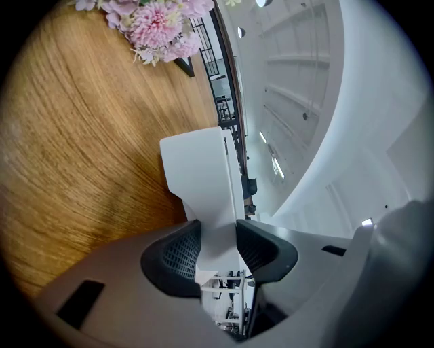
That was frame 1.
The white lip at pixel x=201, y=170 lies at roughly 9.4 centimetres from the camera.
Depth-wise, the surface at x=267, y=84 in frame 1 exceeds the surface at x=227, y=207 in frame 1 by 349.2 centimetres.
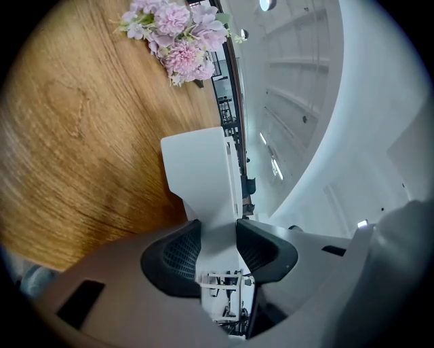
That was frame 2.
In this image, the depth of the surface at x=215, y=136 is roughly 9.0 centimetres.
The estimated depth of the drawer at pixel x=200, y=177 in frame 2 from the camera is 9.4 centimetres.
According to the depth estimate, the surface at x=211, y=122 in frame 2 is 43.3 centimetres from the camera.
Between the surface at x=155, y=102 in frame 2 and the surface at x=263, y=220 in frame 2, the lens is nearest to the surface at x=155, y=102 in frame 2.
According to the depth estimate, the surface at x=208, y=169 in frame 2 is 9.2 centimetres from the camera.
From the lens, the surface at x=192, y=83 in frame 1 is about 24.8 centimetres away.
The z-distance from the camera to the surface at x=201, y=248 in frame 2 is 9.7 centimetres.
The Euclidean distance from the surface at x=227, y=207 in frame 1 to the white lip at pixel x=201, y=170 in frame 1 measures 4.4 centimetres.
